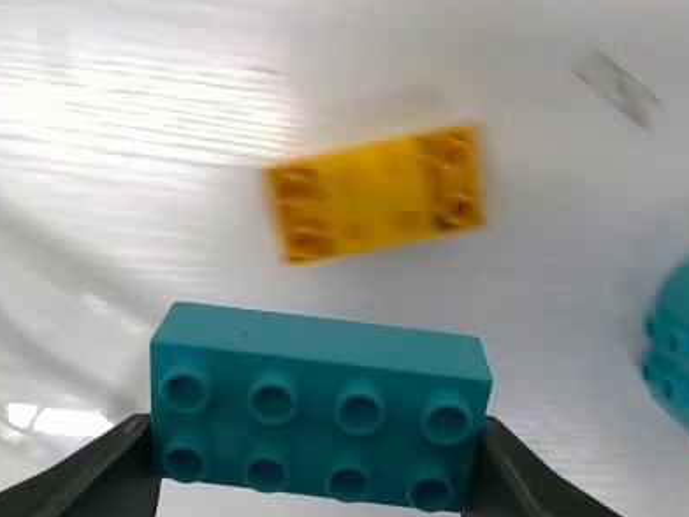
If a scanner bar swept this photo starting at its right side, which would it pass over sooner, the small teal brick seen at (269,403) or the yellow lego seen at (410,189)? The yellow lego
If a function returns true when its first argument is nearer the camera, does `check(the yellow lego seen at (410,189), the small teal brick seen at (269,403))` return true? No
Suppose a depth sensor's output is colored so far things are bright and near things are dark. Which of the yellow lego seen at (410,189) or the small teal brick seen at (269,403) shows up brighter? The yellow lego
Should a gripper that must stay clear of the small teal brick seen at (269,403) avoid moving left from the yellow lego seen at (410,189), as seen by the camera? Yes
